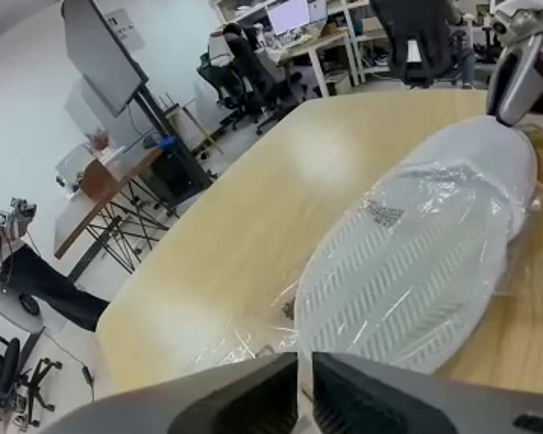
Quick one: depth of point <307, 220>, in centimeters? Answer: 22.4 cm.
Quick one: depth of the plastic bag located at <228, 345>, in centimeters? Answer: 16.1 cm.
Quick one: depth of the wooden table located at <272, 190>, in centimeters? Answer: 28.9 cm.
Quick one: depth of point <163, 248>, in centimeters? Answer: 30.9 cm.
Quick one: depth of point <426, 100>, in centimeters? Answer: 31.4 cm.
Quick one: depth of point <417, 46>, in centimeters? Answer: 120.7 cm.
